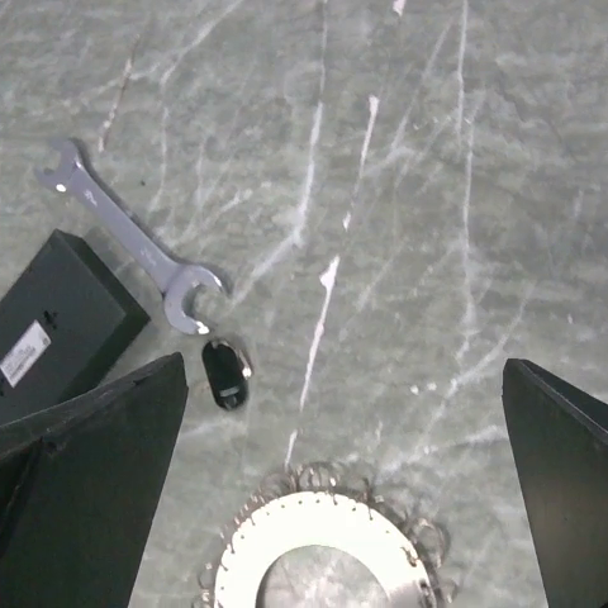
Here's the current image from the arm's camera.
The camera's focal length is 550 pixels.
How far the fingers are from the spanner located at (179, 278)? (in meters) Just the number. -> 0.27
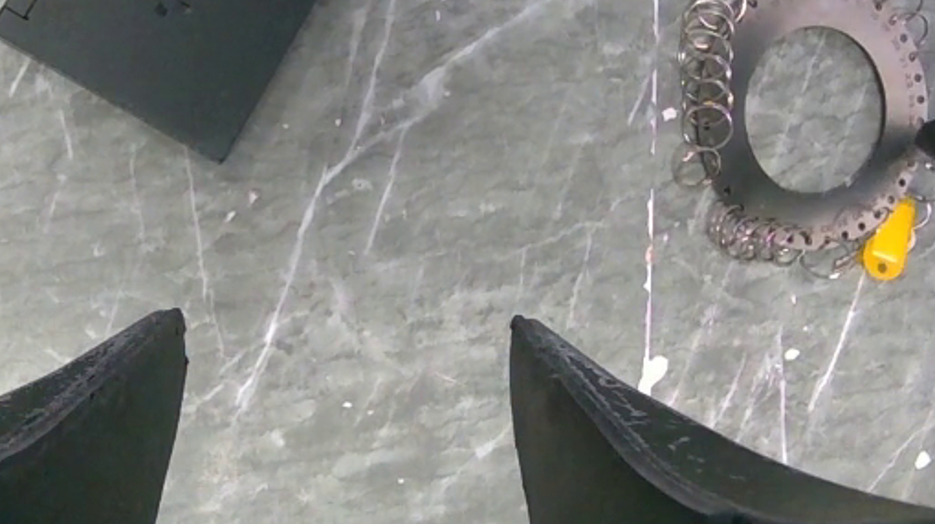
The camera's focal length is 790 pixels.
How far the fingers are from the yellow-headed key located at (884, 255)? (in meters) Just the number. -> 0.38
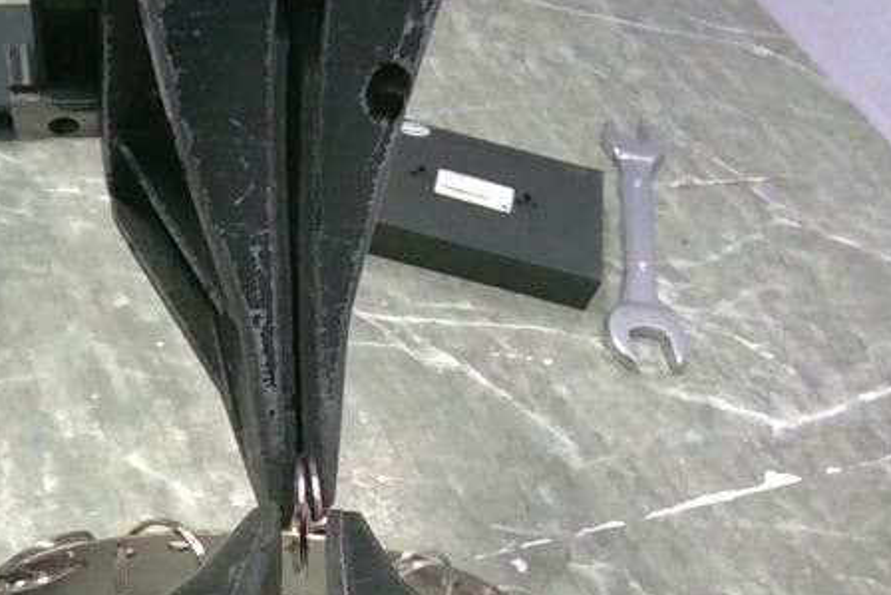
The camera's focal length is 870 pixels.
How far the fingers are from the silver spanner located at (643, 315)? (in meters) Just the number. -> 0.40
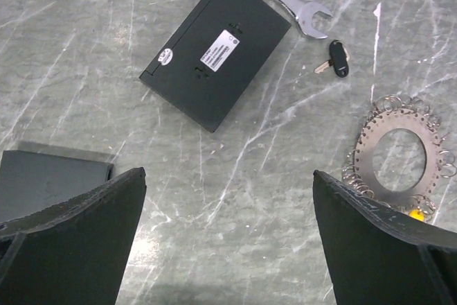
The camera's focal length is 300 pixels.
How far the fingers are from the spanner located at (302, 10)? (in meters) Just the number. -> 0.30
